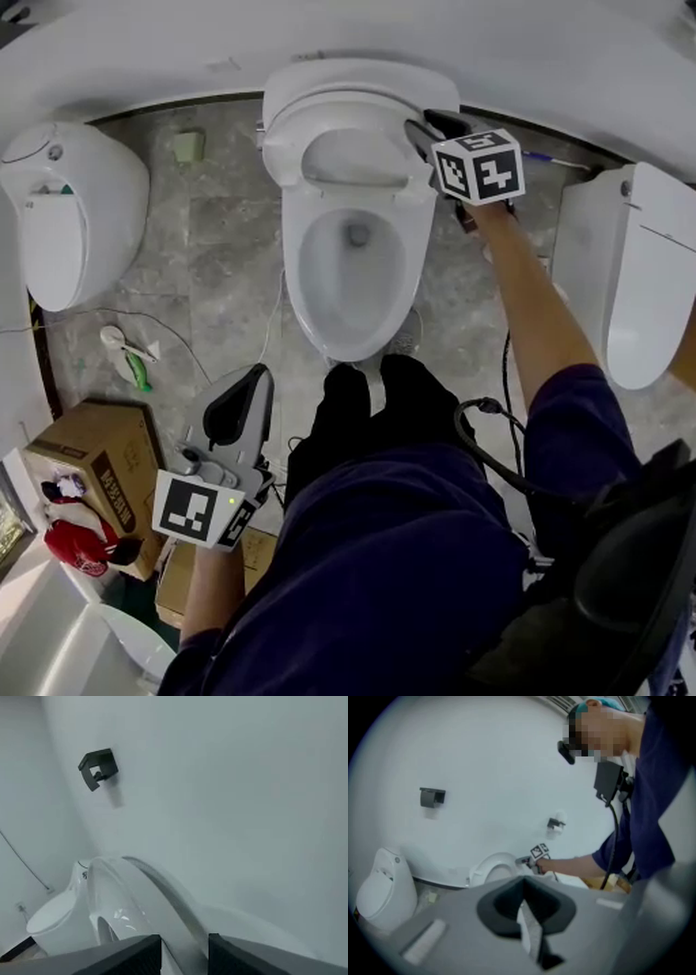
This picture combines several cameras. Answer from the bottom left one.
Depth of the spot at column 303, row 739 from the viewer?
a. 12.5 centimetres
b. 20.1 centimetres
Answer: b.
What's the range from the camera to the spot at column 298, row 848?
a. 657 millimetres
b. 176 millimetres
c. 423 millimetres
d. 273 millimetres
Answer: d.
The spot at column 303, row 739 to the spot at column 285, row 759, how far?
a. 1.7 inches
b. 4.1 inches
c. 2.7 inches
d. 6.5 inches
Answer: a.
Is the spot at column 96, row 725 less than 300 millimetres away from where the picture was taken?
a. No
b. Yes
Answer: a.
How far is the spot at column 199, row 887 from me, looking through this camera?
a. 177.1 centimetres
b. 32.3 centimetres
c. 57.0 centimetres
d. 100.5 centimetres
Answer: c.
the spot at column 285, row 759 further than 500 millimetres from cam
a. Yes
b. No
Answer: b.
